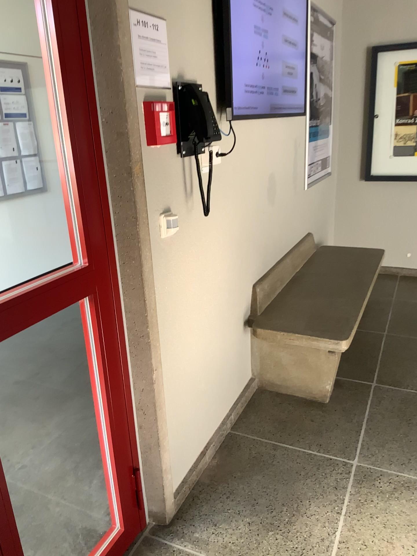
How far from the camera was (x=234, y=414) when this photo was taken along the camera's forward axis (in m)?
2.44

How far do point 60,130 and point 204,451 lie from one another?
1.56m

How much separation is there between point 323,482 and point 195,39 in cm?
186

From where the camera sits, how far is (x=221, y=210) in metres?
2.12

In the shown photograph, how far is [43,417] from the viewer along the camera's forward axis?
2527mm

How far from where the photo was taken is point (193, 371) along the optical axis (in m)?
2.01

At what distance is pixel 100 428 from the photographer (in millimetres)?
1549

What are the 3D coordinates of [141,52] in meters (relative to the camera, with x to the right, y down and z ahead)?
(-0.21, -0.69, 1.42)

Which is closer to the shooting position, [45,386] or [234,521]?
[234,521]

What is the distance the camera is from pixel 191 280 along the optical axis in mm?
1913

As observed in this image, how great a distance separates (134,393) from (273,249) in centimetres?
157

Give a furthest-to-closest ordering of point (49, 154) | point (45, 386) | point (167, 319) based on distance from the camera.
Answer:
point (49, 154) > point (45, 386) > point (167, 319)

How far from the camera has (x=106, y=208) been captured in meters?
1.43

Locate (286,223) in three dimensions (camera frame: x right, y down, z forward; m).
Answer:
(0.52, -0.36, 3.14)

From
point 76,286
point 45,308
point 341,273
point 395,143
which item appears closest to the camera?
point 45,308

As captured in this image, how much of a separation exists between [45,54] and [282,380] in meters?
2.01

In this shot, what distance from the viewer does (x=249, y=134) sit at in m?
2.38

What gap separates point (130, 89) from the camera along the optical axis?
1.34 meters

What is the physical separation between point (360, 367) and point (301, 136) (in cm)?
161

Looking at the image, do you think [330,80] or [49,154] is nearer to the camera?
[330,80]

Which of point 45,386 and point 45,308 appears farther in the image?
point 45,386

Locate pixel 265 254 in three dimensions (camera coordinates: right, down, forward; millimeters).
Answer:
(332, -133, 2777)

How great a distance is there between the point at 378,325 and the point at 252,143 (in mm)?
1739
